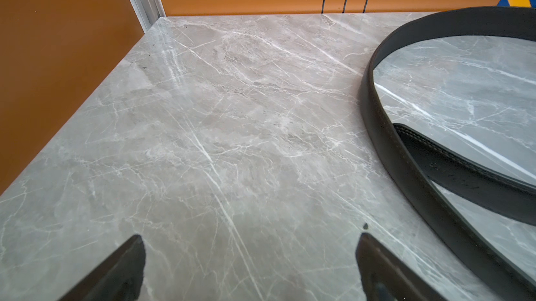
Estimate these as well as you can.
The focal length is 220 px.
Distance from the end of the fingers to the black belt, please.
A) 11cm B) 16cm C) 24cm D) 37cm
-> B
